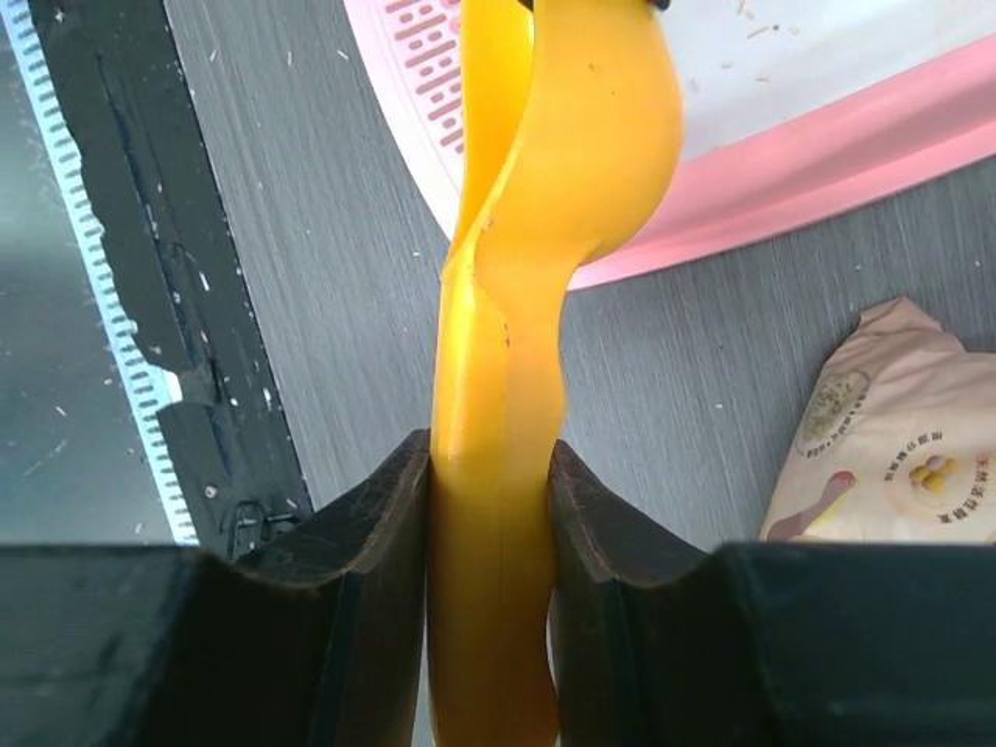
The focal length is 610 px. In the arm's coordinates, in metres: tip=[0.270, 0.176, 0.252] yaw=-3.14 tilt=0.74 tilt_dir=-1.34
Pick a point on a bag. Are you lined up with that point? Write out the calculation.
Bag: at (890, 462)
Going straight down, the gripper lands at: (488, 446)
Offset right in the picture ≈ 0.141 m
Offset up in the picture ≈ -0.032 m
Picture right, in the arm's axes = (cos(yaw), sin(yaw)) = (cos(-3.14), sin(-3.14)) = (-1.000, -0.002)
Picture up, in the arm's axes = (-sin(yaw), cos(yaw)) = (0.002, -1.000)
Move = offset right * picture right + offset up * picture up = 0.141 * (-1.000, -0.002) + (-0.032) * (0.002, -1.000) = (-0.141, 0.032) m
New position = tip + move = (0.270, 0.176) + (-0.141, 0.032) = (0.129, 0.208) m
Distance to move = sqrt((-0.141)^2 + 0.032^2) = 0.145 m
Lined up (within 0.02 m)? 0.145 >= 0.02, so no
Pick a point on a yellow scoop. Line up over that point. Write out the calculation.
Yellow scoop: at (571, 100)
Going straight down, the gripper lands at: (488, 446)
Offset right in the picture ≈ 0.021 m
Offset up in the picture ≈ 0.071 m
Picture right, in the arm's axes = (cos(yaw), sin(yaw)) = (cos(-3.14), sin(-3.14)) = (-1.000, -0.002)
Picture up, in the arm's axes = (-sin(yaw), cos(yaw)) = (0.002, -1.000)
Move = offset right * picture right + offset up * picture up = 0.021 * (-1.000, -0.002) + 0.071 * (0.002, -1.000) = (-0.021, -0.071) m
New position = tip + move = (0.270, 0.176) + (-0.021, -0.071) = (0.249, 0.105) m
Distance to move = sqrt((-0.021)^2 + (-0.071)^2) = 0.074 m
Lined up before the move (within 0.02 m)? 0.074 >= 0.02, so no
